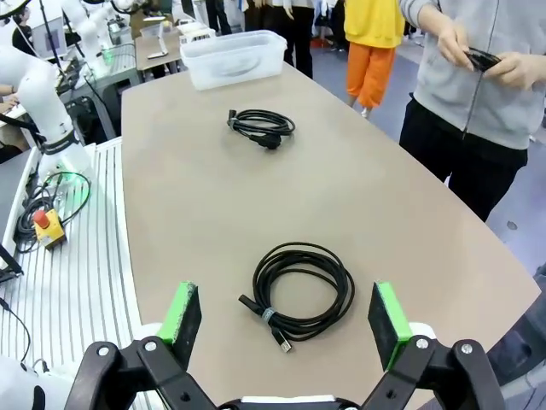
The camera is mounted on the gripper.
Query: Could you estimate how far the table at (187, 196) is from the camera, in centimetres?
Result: about 57.1 centimetres
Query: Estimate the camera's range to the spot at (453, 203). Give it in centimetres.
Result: about 52.3 centimetres
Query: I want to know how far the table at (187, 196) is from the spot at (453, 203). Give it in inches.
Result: about 20.1 inches
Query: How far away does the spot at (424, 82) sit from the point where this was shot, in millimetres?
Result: about 700 millimetres
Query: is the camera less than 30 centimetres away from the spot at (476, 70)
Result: no
